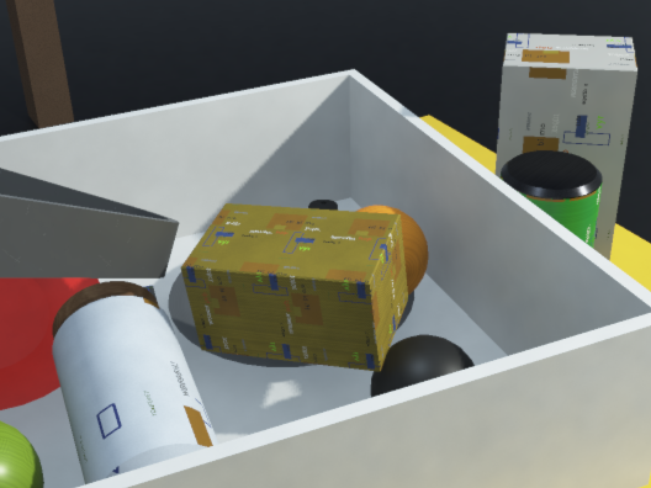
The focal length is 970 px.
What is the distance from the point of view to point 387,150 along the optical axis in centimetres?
78.1

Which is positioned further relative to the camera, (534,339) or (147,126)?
(147,126)

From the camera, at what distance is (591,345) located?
1.618 feet

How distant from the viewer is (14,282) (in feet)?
2.16

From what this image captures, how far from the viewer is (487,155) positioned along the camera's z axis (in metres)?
0.95

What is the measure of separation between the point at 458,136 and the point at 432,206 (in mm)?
277

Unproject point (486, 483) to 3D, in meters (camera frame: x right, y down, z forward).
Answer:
(0.084, 0.125, 0.512)

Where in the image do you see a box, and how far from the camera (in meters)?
(298, 285), 0.557 meters

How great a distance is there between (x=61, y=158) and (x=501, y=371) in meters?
0.42

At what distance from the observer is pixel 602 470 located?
54.8 cm

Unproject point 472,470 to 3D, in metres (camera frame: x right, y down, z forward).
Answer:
(0.075, 0.116, 0.502)

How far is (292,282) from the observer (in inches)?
21.95

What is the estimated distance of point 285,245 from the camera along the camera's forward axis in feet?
1.91

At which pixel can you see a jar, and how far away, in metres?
[125,381], 0.524 metres

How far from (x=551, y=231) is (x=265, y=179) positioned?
0.31 metres

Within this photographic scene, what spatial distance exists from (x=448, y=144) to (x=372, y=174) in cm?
13.3

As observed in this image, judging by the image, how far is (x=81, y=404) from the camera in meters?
0.53
